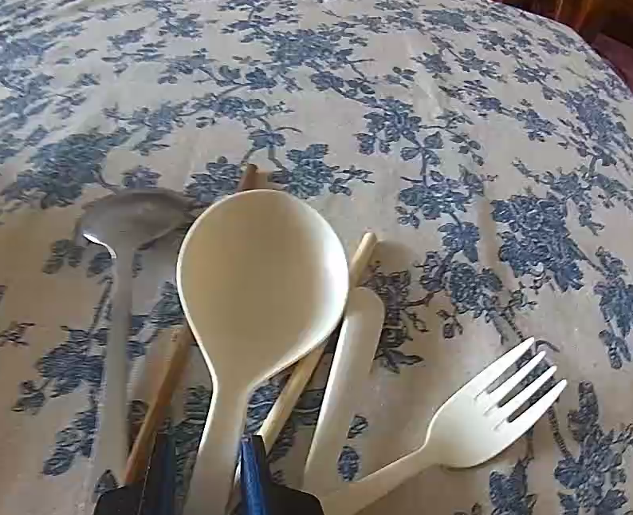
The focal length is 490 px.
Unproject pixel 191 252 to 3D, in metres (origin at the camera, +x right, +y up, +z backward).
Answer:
(-0.040, 0.002, -0.155)

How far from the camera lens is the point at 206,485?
116 mm

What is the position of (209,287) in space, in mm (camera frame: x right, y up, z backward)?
(-33, -9, -151)

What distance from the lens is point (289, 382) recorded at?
0.145m

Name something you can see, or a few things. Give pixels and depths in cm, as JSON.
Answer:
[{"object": "metal spoon", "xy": [122, 240], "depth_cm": 18.3}, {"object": "cream fork", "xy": [489, 416], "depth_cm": 14.4}, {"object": "large cream spoon", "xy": [257, 288], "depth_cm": 15.4}]

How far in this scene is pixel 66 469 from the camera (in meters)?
0.118

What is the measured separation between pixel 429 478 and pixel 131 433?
90mm

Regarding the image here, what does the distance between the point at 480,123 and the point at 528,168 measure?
0.044 metres

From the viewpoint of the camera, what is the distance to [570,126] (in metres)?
0.309

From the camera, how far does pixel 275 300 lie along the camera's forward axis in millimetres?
154

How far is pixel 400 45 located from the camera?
1.172 ft

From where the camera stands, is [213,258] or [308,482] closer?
[308,482]

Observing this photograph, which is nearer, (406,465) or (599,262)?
(406,465)

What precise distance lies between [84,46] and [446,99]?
0.262 m

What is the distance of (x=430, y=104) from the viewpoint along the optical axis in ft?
0.949

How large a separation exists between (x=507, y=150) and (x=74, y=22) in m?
0.364

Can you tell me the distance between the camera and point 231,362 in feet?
0.466

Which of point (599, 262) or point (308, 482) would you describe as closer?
point (308, 482)
